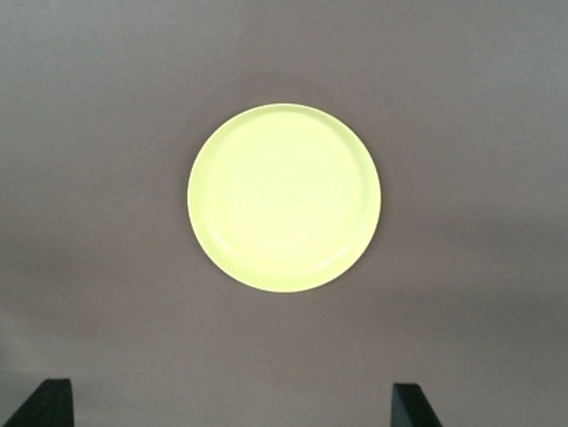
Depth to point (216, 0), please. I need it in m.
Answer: That's 0.50 meters.
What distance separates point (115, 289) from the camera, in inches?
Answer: Approximately 22 inches.
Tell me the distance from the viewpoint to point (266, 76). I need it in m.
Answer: 0.52 meters.
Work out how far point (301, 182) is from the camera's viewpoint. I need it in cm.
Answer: 53 centimeters from the camera.
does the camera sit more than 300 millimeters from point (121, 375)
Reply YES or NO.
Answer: YES
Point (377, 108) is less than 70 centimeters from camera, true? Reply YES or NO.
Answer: YES
